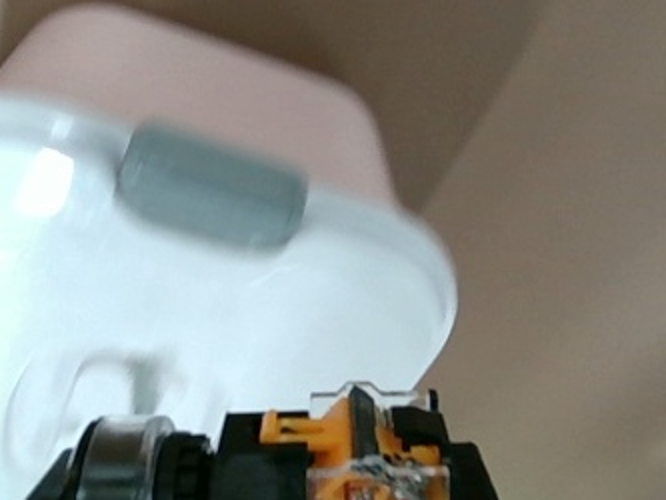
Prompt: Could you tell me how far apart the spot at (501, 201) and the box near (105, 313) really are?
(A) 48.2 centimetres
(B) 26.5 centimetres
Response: B

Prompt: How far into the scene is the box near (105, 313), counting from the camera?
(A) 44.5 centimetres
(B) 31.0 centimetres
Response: B

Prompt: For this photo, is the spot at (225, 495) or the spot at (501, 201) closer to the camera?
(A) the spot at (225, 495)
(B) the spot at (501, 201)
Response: A

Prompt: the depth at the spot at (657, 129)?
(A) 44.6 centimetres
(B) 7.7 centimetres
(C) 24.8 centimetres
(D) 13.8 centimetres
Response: A

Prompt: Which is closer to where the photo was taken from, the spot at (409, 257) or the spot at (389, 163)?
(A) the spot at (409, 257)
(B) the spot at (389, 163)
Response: A

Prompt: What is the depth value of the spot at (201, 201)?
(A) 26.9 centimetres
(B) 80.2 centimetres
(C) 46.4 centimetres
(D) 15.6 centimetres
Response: A

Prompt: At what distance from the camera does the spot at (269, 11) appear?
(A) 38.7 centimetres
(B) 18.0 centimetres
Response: A

